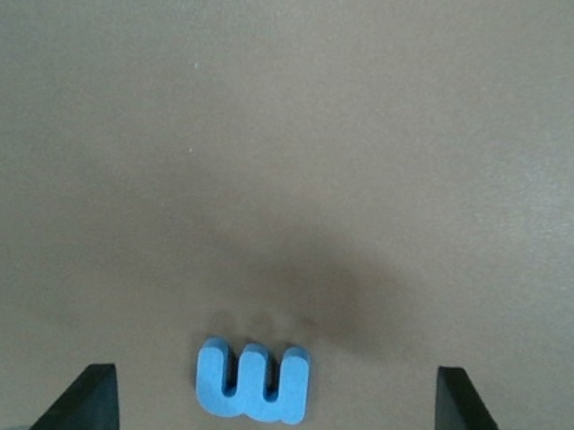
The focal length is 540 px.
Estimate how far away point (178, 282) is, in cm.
17.9
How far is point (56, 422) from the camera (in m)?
0.118
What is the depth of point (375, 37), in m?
0.166
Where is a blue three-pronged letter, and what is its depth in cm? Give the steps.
Location: (254, 380)
Edges: (196, 375), (308, 387)
Size in the image = √((308 − 196)² + (387 − 375)²) = 113 px
True size ≈ 3.6 cm
Distance = focal length × true size ÷ size in the image = 540 × 3.6 ÷ 113 = 17.2 cm
